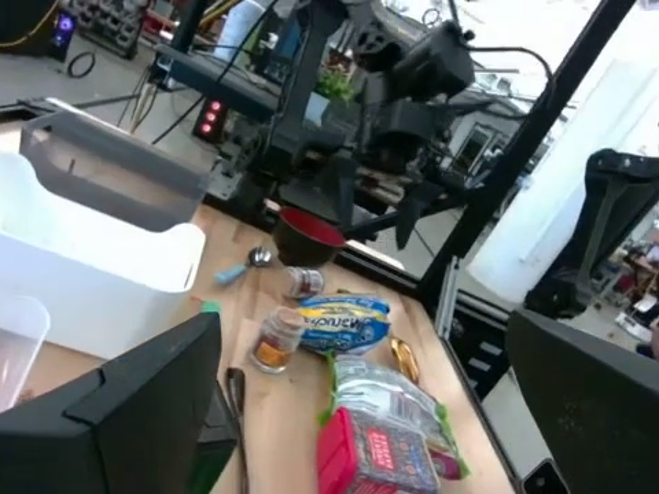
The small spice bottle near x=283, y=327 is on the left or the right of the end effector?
The small spice bottle near x=283, y=327? left.
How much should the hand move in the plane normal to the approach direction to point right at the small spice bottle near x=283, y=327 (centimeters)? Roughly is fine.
Shift 5 centimeters left and 16 centimeters down.
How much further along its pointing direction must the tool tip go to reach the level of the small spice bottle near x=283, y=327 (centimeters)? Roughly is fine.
Close to 28 centimeters.
